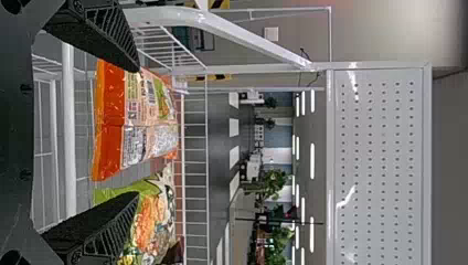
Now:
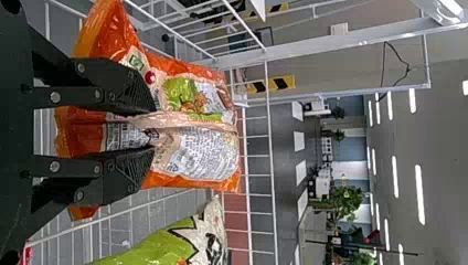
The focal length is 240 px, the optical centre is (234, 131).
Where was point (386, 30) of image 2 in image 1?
[275, 68]
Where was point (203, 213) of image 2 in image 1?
[162, 173]
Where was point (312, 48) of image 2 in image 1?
[235, 71]
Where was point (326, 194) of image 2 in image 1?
[255, 177]
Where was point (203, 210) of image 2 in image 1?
[162, 171]
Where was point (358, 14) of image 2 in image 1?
[286, 22]
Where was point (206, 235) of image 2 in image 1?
[165, 186]
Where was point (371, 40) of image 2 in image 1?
[267, 72]
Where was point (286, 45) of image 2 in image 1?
[219, 68]
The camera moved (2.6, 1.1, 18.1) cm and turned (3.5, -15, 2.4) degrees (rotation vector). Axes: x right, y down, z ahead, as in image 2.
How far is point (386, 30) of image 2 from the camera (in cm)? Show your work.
Same point in image 1: (275, 68)
Lens distortion: small
With the camera's turn undone = (275, 68) rotated by (-3.5, 15, -2.4) degrees = (340, 76)
Shift in x = 340 - 386 = -46 px
Pixels from centre = 340 - 234 = 106 px
Depth = (focal length * move right - pixels from centre * move ahead) / shift = (240 * 2.6 - 106 * 18.1) / (-46) = (624 - 1918.6) / (-46) = -1294.6 / (-46) = 28.1 cm
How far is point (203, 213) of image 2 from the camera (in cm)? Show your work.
Same point in image 1: (162, 173)
Lens distortion: small
With the camera's turn undone = (162, 173) rotated by (-3.5, 15, -2.4) degrees = (228, 188)
Shift in x = 228 - 203 = 25 px
Pixels from centre = 228 - 234 = -6 px
Depth = (focal length * move right - pixels from centre * move ahead) / shift = (240 * 2.6 - (-6) * 18.1) / 25 = (624 - (-108.6)) / 25 = 732.6 / 25 = 29.3 cm
